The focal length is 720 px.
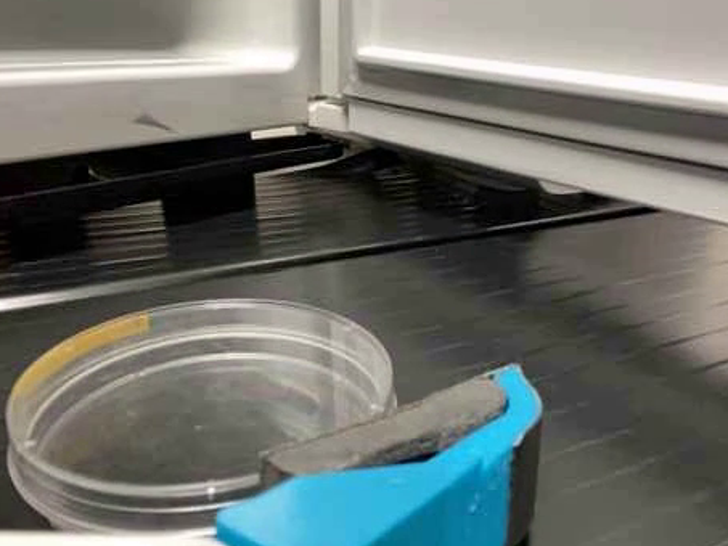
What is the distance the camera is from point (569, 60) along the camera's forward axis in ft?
0.965

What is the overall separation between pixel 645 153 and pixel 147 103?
0.754 ft

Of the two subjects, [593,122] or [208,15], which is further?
[208,15]

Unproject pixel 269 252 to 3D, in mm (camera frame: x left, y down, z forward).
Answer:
(44, -9, 340)

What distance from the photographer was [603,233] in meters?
0.369

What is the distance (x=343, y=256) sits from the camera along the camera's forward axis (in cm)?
34.4

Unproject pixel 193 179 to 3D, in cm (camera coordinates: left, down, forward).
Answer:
(8.6, -4.8, 37.9)

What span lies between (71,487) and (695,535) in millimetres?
138

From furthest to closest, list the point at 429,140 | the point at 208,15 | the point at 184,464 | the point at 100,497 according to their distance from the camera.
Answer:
the point at 208,15 → the point at 429,140 → the point at 184,464 → the point at 100,497

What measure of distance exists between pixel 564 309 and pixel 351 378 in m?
0.112

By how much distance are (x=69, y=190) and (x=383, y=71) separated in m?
0.166

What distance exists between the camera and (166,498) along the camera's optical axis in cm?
15.0

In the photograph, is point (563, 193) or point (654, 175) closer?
point (654, 175)

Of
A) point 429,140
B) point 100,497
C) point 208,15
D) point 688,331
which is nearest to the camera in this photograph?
point 100,497

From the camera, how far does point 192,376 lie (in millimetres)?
217

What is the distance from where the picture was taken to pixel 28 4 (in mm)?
571

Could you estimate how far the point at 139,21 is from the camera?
52.0 centimetres

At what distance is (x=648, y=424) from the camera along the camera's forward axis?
0.669ft

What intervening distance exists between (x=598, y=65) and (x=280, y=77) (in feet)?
0.665

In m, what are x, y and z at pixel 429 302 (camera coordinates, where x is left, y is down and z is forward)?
(-0.026, 0.012, 0.286)

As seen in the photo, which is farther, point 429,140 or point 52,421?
point 429,140

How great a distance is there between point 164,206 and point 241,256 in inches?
2.81

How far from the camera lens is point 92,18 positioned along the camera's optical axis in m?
0.550
